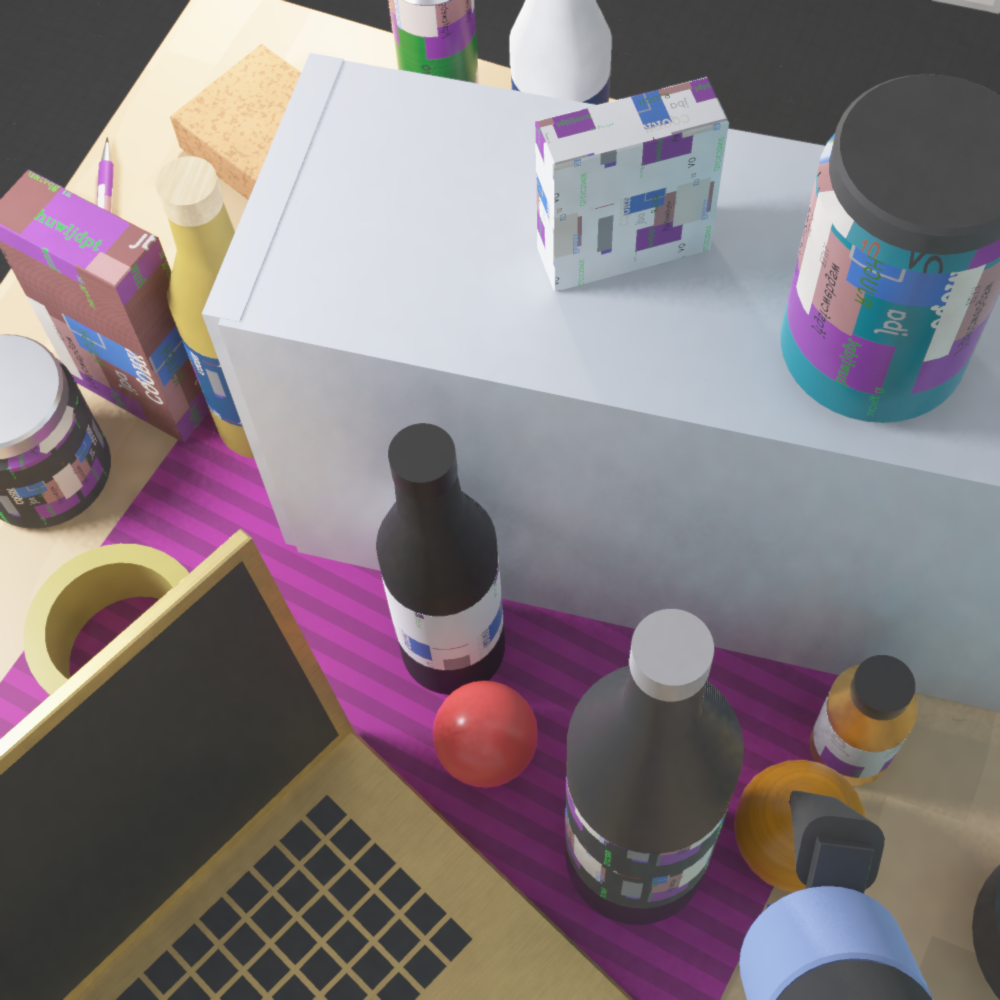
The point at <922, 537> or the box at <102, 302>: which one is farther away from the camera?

The box at <102, 302>.

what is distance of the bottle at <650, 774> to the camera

0.63 m.

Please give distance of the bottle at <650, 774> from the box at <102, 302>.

0.41 m.

